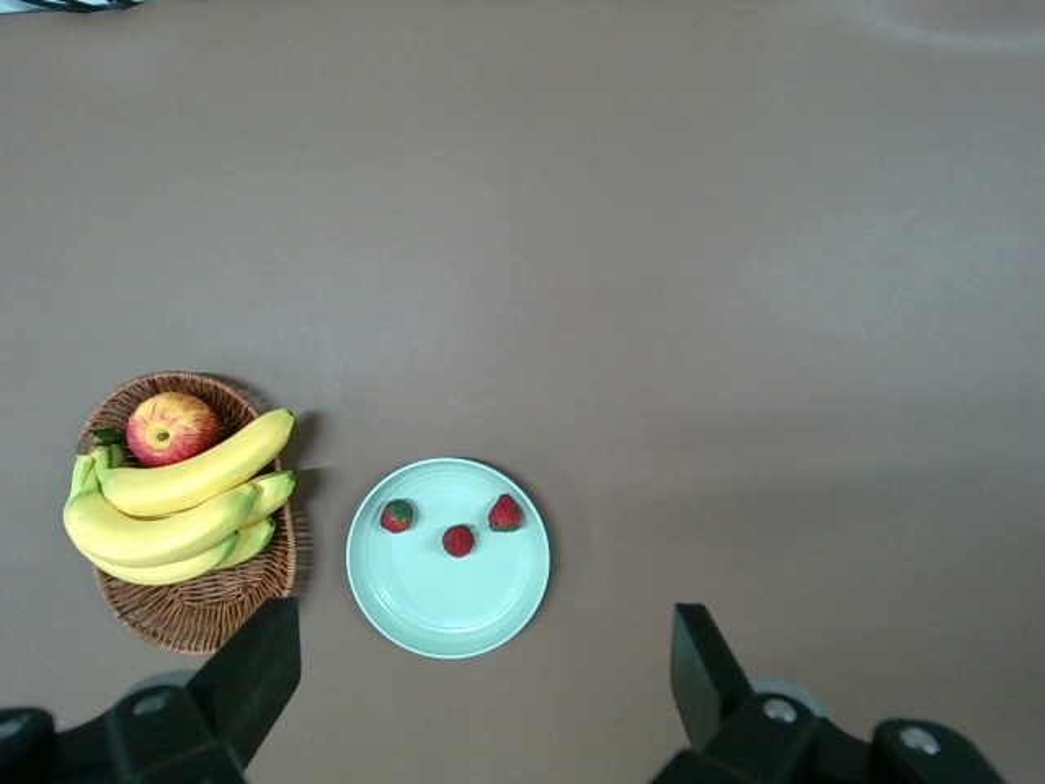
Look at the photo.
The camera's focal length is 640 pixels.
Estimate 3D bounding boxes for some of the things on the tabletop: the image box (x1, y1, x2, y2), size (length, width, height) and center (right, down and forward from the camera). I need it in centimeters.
- turquoise plate: [346, 457, 550, 658], [19.6, 19.4, 1.6], [-7.5, 16.5, 63.3] cm

